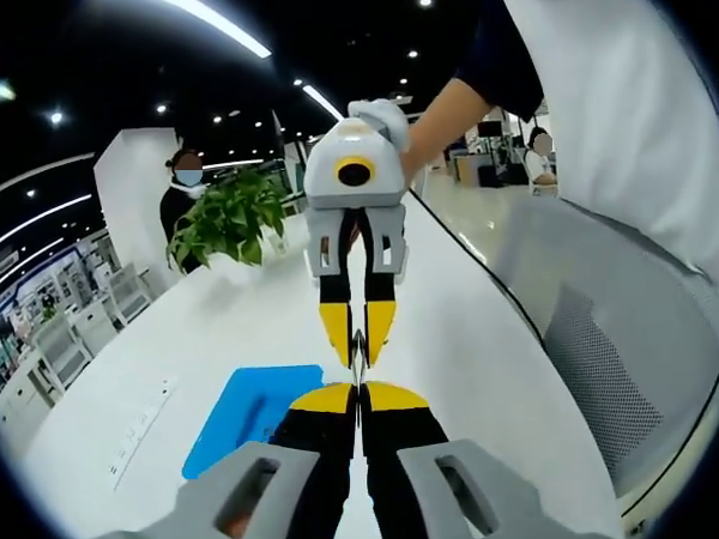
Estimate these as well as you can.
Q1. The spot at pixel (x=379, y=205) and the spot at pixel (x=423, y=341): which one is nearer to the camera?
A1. Checking the spot at pixel (x=379, y=205) against the spot at pixel (x=423, y=341), the one with less depth is the spot at pixel (x=379, y=205).

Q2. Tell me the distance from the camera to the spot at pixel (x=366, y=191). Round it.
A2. The spot at pixel (x=366, y=191) has a depth from the camera of 18 centimeters.

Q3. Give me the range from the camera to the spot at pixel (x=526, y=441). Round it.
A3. The spot at pixel (x=526, y=441) sits 15 centimeters from the camera.

